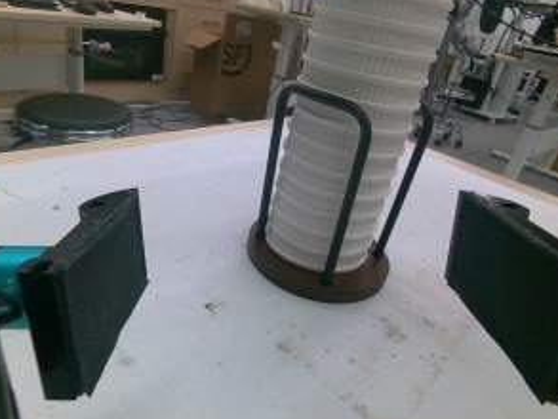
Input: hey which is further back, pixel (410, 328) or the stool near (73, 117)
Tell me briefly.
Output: The stool near (73, 117) is farther.
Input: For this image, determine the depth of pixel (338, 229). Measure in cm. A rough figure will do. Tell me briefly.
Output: The camera is 25 centimetres from pixel (338, 229).
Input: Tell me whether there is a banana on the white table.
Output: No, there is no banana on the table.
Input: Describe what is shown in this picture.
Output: Two black gripper fingers frame a tall stack of white ridged cups in a holder with black rods and a round brown base on a white table, with a cardboard box and a black round stool in the background.
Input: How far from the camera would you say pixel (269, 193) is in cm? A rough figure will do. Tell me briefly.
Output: Roughly 29 centimetres from the viewpoint.
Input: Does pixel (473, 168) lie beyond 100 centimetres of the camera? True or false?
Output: False
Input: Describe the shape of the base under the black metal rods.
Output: The base is a flat, round disc.
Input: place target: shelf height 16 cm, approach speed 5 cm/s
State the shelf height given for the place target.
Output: The shelf height for the place target is 16 cm.
